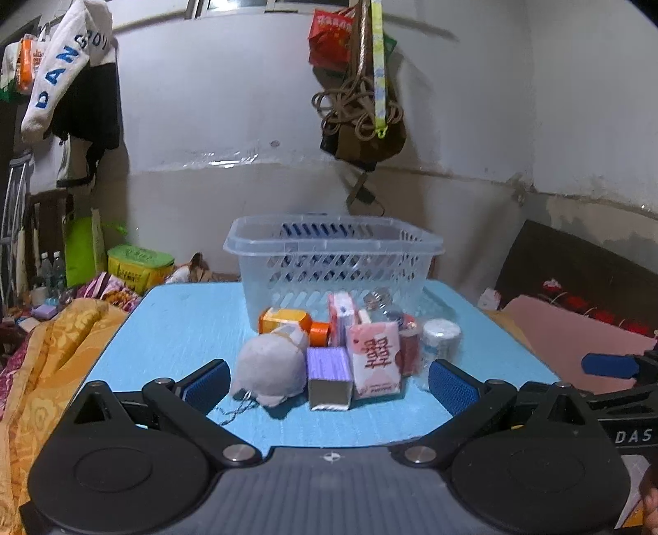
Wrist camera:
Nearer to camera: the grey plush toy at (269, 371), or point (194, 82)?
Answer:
The grey plush toy at (269, 371)
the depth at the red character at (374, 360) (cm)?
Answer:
Around 26.9cm
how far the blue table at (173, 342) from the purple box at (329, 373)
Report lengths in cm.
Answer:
Around 21.1cm
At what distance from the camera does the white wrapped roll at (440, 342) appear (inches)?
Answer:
Around 10.5in
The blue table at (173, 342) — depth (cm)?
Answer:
Around 34.2cm
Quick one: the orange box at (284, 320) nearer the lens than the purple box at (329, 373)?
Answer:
No
